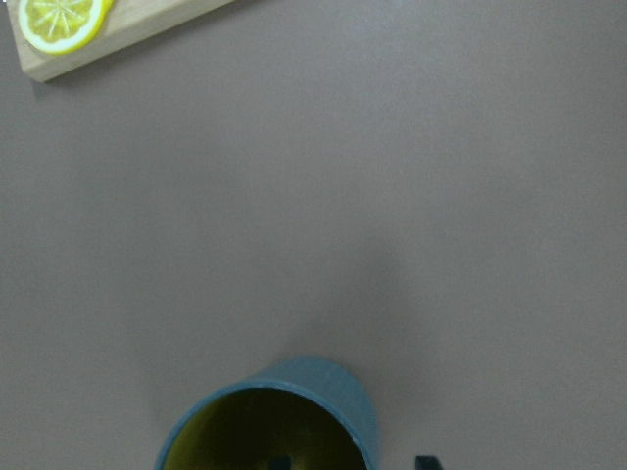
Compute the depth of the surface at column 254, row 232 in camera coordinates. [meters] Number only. 0.273
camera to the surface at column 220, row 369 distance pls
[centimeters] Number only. 26.5
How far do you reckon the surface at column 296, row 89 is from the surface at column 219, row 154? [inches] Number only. 2.4
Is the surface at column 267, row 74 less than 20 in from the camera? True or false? true
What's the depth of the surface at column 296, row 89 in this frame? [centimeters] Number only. 28.1
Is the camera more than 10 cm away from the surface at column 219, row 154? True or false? true
